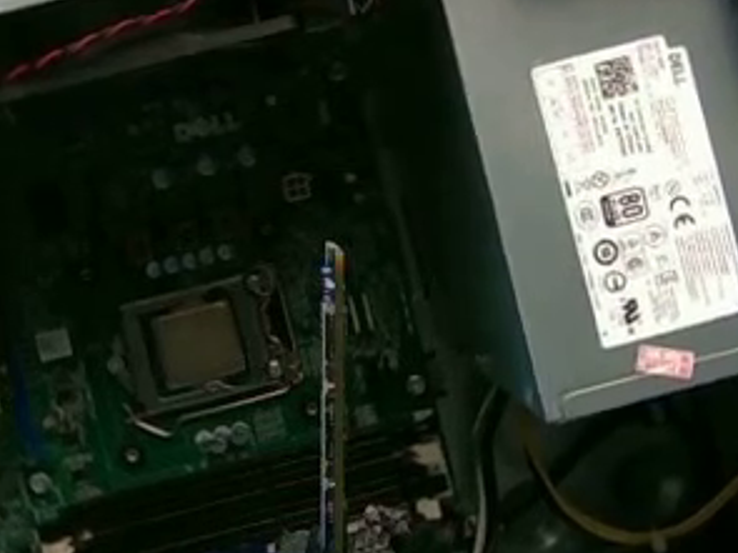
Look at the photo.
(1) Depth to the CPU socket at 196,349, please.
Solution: 396 mm
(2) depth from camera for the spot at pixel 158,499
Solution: 400 mm
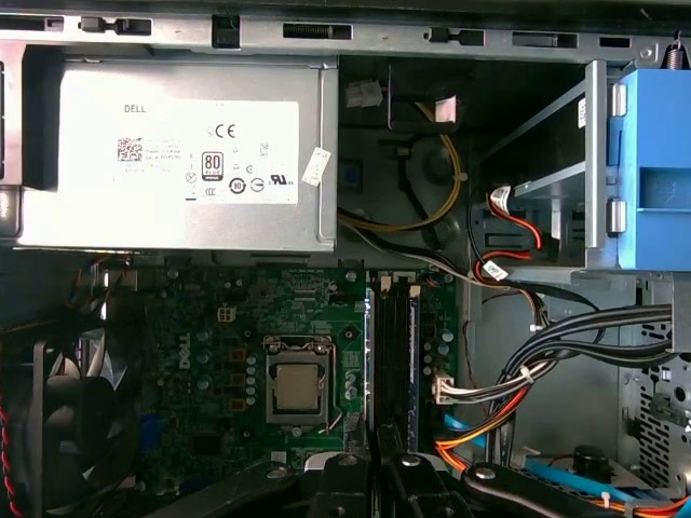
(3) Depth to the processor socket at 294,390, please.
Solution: 312 mm
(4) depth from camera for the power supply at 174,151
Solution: 175 mm
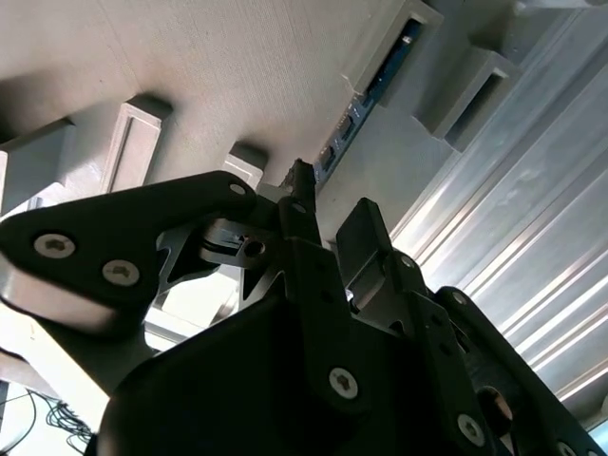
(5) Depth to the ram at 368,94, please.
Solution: 141 mm
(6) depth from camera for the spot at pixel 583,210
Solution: 193 mm
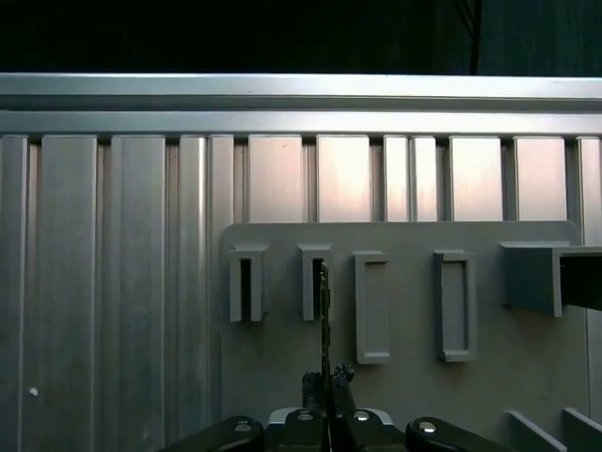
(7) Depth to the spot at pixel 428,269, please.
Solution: 209 mm
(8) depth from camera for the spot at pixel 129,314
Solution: 209 mm
